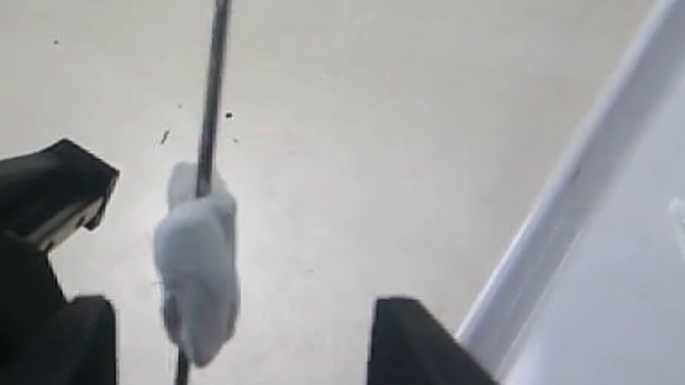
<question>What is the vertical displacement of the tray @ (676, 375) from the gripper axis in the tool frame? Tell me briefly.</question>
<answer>10.2 cm down in the wrist view.</answer>
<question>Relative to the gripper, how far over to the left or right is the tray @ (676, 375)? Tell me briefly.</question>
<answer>13.9 cm to the right or so.</answer>
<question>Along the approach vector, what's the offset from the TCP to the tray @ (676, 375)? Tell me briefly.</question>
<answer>Approximately 13.5 cm.</answer>
